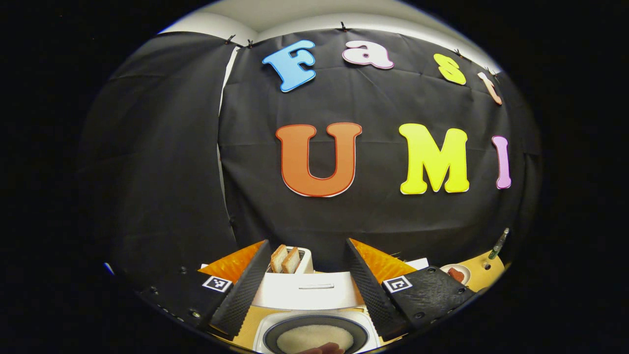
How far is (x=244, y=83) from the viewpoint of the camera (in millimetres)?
542

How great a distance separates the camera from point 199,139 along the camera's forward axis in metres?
0.474

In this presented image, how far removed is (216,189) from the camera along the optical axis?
0.547 m

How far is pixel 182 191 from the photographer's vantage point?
427 millimetres

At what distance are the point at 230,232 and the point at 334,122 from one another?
0.662 meters

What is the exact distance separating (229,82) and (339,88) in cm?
53.9

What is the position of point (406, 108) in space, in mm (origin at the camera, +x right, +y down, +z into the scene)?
(353, -309, 461)

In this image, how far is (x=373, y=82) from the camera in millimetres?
470

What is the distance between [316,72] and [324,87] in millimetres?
100

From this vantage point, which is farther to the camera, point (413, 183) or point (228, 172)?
point (228, 172)

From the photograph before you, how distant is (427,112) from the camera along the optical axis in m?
0.440

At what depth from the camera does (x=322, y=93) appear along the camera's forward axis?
50.9cm

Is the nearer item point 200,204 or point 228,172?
point 200,204

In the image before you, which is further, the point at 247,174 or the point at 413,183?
the point at 247,174

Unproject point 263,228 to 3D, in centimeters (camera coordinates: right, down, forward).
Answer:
(-20.8, 22.5, 59.3)

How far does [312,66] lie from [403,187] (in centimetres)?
65.9

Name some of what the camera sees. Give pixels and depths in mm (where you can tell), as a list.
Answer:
- white rice cooker (314, 322)
- toaster (304, 261): 396 mm

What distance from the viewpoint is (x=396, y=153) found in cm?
49.0
